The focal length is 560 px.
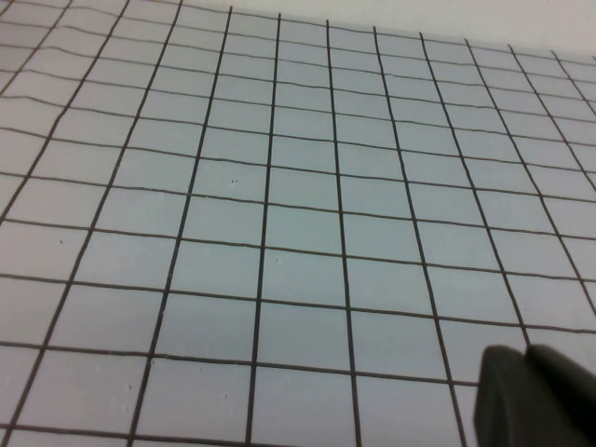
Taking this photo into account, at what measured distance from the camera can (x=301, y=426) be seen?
0.265 m

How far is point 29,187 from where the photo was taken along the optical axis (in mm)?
349

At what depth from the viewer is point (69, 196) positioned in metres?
0.348

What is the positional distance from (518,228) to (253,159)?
0.192 m

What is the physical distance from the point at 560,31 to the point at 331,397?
525 millimetres

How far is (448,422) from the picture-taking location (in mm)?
279

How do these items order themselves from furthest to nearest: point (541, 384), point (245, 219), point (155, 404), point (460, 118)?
point (460, 118)
point (245, 219)
point (155, 404)
point (541, 384)

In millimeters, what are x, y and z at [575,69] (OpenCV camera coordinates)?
(296, -176, 604)

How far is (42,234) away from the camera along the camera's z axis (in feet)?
1.061

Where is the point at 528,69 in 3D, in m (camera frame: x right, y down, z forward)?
(0.238, -0.171, 0.585)

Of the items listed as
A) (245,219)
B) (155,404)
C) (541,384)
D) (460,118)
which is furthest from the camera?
(460,118)

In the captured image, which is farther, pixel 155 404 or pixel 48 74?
pixel 48 74

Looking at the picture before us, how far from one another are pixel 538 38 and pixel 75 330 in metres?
0.567

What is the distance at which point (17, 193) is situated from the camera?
34.3cm

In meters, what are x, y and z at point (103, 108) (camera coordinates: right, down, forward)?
(-0.142, -0.094, 0.419)

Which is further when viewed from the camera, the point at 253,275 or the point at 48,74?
the point at 48,74

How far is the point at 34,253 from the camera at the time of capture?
0.313 meters

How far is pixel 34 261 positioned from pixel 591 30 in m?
0.604

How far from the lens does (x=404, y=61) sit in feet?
1.816

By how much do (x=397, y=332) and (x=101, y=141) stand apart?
0.237m

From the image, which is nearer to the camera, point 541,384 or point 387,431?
point 541,384

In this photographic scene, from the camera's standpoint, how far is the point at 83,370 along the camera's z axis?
0.878 ft

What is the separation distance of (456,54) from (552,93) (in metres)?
0.102
